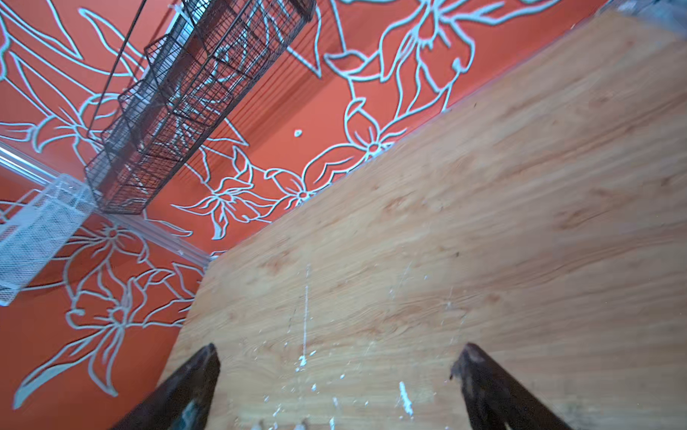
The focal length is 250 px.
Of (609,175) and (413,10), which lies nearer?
(609,175)

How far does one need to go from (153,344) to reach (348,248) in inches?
27.33

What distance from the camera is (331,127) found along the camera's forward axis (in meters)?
0.555

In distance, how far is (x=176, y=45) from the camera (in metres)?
0.430

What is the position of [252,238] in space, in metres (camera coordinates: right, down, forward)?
(-0.277, 0.067, 0.768)

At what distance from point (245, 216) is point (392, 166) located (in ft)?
1.615

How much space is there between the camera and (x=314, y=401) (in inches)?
13.32

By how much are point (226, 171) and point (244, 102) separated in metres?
0.200

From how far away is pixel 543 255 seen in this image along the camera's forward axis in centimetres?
25.7

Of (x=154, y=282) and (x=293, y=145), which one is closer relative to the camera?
(x=293, y=145)

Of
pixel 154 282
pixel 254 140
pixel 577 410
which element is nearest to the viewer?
pixel 577 410

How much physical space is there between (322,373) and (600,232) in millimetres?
347

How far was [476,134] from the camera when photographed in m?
0.399

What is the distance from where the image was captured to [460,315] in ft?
0.912

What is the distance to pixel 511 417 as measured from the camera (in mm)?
69

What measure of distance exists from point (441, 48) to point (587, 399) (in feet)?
1.537

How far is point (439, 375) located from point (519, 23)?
500 millimetres

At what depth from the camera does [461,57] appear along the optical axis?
0.446 metres

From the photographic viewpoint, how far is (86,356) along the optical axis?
62.0cm

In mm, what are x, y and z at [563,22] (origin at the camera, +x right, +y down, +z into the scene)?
(349, -285, 404)

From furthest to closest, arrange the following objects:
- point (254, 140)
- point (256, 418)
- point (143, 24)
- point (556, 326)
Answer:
point (254, 140) > point (143, 24) > point (256, 418) > point (556, 326)

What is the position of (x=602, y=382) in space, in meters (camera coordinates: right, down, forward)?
(0.190, 0.115, 0.191)

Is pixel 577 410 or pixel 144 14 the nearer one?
pixel 577 410
